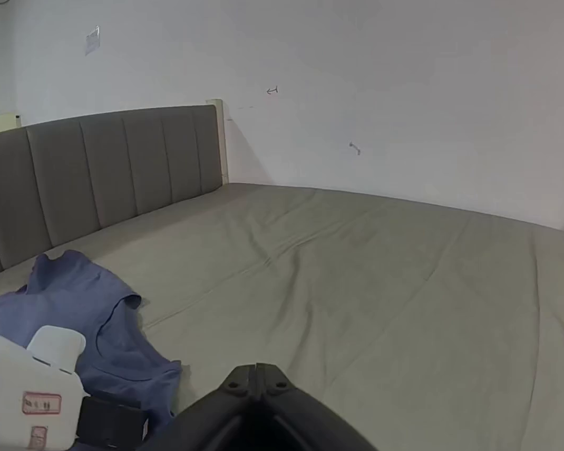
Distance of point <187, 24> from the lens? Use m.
1.192 metres.
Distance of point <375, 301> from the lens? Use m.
0.441 metres.
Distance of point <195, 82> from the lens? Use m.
1.285 metres.
